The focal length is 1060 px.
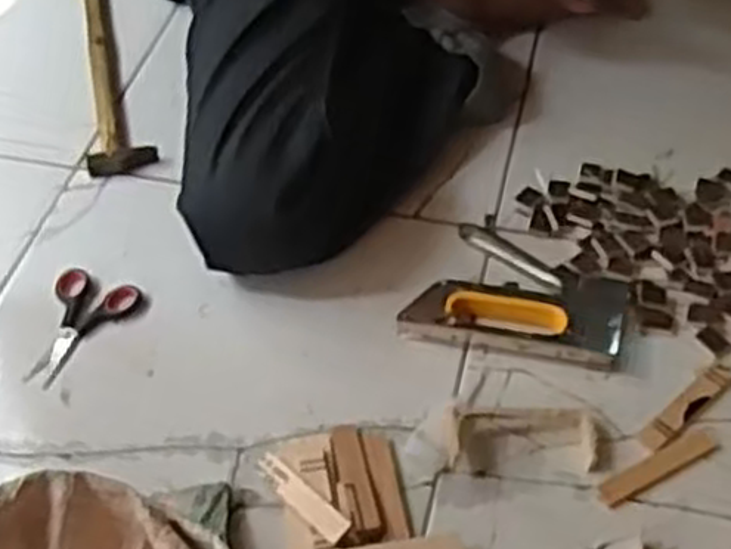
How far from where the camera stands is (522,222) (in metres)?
0.927

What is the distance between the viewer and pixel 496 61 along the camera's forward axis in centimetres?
107.2

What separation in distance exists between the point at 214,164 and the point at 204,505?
0.857 feet

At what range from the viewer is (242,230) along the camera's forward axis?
826mm

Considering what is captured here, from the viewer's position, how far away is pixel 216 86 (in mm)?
879

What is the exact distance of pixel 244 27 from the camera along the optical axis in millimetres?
936

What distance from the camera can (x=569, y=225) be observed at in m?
0.920

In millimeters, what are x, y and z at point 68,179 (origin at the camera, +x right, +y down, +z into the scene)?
(-276, -89, 991)

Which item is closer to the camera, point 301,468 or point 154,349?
point 301,468

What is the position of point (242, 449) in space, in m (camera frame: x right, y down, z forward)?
(-0.091, 0.130, 0.792)

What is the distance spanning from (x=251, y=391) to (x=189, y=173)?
18.3 centimetres

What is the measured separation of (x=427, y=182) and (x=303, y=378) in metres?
0.231

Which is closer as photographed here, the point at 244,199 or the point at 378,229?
the point at 244,199

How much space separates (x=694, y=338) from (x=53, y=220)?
562 millimetres

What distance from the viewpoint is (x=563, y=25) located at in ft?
3.651

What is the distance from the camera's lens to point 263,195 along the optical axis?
0.798m

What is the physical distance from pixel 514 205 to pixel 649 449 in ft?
0.864

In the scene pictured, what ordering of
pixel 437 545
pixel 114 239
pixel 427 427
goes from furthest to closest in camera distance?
1. pixel 114 239
2. pixel 427 427
3. pixel 437 545

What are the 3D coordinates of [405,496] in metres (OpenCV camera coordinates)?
(0.028, 0.158, 0.757)

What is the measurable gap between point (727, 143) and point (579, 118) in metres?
0.137

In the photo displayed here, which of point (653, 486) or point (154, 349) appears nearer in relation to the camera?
point (653, 486)

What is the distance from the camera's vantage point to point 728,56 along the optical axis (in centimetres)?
106.6

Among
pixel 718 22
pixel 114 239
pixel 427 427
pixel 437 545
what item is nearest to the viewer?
pixel 437 545
